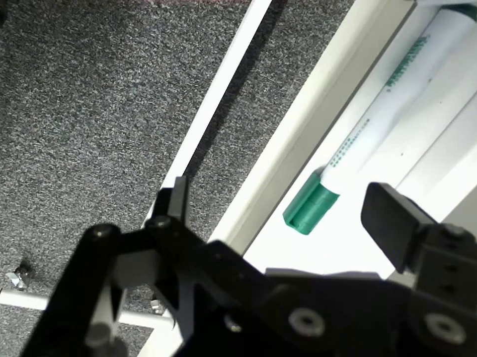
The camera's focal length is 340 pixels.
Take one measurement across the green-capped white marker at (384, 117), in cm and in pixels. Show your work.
Physical size ≈ 1.7 cm
Edge pixels: (369, 106), (394, 125)
Size in the image = √((394 − 369)² + (125 − 106)²) = 31 px
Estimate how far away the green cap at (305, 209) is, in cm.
20.9
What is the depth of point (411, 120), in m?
0.205
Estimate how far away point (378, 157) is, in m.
0.216
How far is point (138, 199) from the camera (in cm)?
98.8
